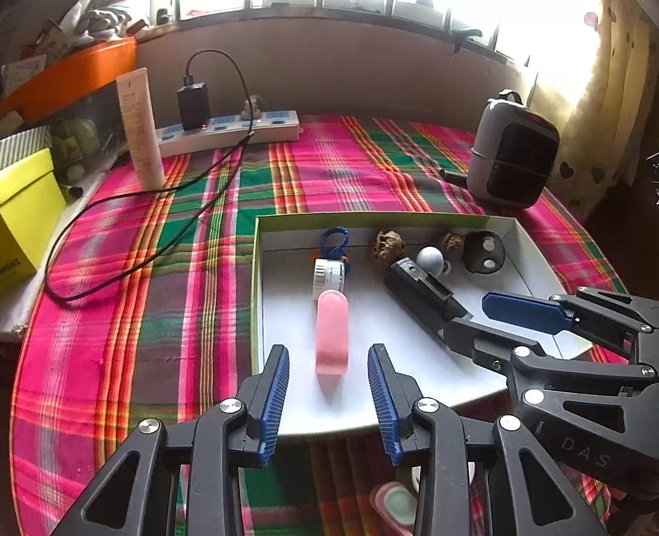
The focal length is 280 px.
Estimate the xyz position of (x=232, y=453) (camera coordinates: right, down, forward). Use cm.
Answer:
(-2.7, 5.1, 6.2)

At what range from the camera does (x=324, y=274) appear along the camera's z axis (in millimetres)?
171

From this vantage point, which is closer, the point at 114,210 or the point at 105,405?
the point at 105,405

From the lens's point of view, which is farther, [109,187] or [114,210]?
[109,187]

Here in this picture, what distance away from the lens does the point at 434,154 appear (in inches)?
15.27

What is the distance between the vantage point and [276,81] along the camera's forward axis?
1.459 ft

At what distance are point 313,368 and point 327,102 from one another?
1.698 feet

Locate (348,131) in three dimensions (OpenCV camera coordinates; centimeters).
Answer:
(3.0, -21.9, 40.9)

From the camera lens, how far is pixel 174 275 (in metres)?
0.20

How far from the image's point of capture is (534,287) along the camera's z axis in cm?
20.7

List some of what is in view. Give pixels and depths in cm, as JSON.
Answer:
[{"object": "shallow white tray", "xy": [531, 255], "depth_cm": 20.9}, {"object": "pink case", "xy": [331, 331], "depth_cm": 14.8}]

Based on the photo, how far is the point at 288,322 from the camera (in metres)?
0.18

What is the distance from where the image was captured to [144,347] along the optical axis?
0.15 meters

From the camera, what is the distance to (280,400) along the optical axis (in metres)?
0.10

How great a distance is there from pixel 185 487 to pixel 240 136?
1.267 feet

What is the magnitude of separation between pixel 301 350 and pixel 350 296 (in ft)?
0.17

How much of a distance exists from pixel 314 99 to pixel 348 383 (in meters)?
0.52

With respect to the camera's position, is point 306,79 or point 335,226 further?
point 306,79
